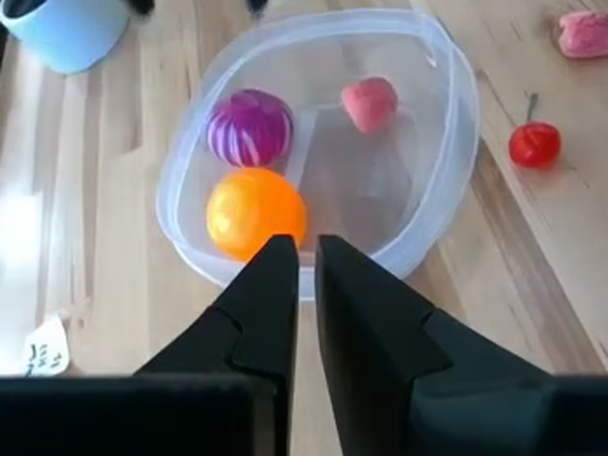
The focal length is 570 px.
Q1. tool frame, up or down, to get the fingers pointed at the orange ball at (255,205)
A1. Down

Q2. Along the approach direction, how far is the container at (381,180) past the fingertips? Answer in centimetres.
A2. 20 centimetres

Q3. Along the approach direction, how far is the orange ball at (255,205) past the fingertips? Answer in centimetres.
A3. 17 centimetres

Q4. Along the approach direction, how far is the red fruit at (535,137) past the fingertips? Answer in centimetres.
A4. 16 centimetres

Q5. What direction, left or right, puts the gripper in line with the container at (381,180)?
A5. Right

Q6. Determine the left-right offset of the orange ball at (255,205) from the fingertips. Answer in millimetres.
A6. 14 millimetres left

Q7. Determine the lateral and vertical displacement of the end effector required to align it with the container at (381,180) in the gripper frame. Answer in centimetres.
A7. 5 centimetres right; 6 centimetres down

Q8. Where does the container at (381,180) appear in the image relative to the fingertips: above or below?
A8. Above

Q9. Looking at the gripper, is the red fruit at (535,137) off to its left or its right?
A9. Right

